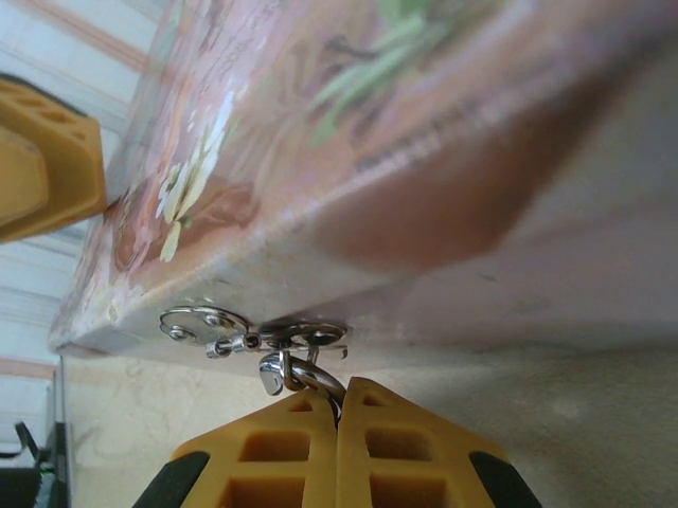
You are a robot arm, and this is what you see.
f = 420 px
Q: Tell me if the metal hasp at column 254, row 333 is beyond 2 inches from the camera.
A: yep
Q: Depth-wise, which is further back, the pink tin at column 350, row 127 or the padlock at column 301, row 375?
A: the padlock
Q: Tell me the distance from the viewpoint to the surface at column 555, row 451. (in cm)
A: 9.2 centimetres
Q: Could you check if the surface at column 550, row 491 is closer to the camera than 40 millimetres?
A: nope
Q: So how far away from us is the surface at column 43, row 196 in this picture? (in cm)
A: 10.9 centimetres
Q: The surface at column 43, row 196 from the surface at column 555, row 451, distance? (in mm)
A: 140 millimetres
